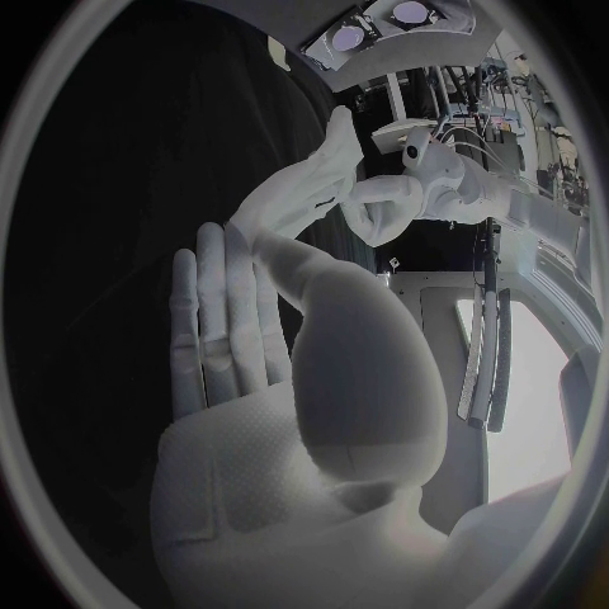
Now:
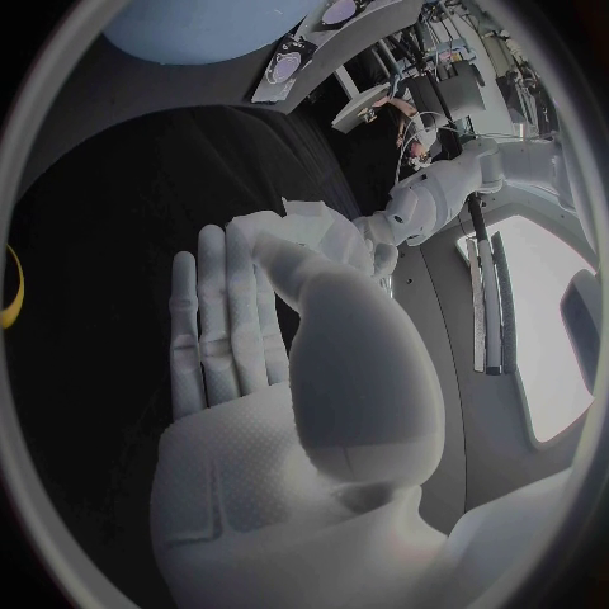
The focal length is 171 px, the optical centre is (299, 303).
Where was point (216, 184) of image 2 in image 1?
[245, 123]
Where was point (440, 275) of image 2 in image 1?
[433, 327]
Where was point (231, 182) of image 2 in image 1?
[260, 130]
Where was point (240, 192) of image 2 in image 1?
[265, 143]
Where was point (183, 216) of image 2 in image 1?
[203, 132]
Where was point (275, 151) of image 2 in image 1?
[311, 130]
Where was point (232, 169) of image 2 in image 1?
[265, 120]
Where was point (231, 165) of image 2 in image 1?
[265, 116]
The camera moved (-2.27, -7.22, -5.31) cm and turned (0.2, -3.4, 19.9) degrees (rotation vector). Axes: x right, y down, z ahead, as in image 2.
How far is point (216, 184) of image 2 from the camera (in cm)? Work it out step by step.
In image 1: (245, 123)
Lens distortion: too large to triangulate
Depth ≈ 55.5 cm
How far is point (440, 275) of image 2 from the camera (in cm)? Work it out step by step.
In image 1: (433, 327)
Lens distortion: too large to triangulate
Depth ≈ 153.5 cm
